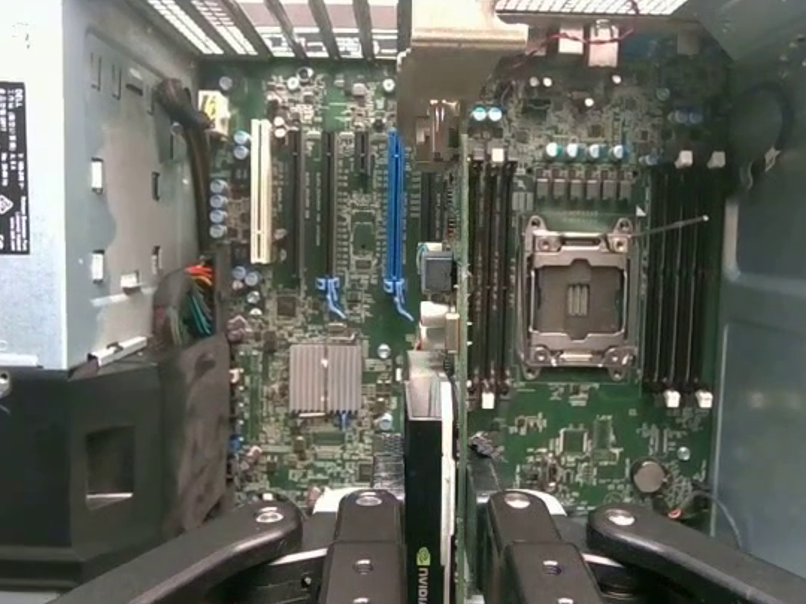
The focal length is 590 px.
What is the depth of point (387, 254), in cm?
36.3
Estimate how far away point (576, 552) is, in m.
0.086
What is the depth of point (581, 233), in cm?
36.4
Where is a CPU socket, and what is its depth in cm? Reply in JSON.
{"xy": [579, 279], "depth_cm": 36.8}
